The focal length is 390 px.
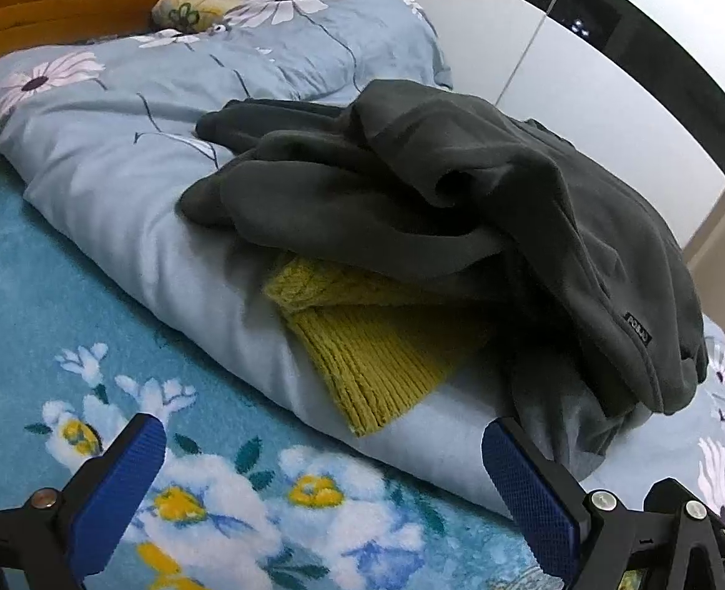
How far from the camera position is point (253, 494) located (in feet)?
0.56

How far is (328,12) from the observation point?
21.63 inches

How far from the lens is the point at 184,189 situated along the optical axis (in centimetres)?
22.9

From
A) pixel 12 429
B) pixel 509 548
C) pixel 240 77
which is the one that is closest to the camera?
pixel 12 429

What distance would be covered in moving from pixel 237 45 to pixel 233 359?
42.8 centimetres

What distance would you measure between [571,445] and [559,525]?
0.14 meters

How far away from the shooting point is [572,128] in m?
1.14

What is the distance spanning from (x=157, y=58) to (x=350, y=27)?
0.35 m

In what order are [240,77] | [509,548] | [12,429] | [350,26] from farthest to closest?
[350,26] > [240,77] > [509,548] > [12,429]

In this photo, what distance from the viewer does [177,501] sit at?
0.499 feet

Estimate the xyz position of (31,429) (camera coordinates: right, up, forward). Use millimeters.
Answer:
(-172, -72, 136)

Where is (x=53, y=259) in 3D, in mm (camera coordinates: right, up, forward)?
(-223, 27, 210)

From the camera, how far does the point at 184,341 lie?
217mm

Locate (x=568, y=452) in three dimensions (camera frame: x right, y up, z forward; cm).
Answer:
(11.9, -8.7, 18.1)

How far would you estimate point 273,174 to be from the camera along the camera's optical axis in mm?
177

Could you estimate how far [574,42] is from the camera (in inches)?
37.24

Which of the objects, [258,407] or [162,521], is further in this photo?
[258,407]

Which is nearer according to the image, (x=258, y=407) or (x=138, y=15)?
(x=258, y=407)

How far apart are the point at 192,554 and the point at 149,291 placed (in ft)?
0.51

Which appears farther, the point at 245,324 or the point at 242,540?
the point at 245,324

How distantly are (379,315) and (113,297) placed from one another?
175 mm

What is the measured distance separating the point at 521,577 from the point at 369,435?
0.498ft

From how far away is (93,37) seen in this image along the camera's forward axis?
0.53 m
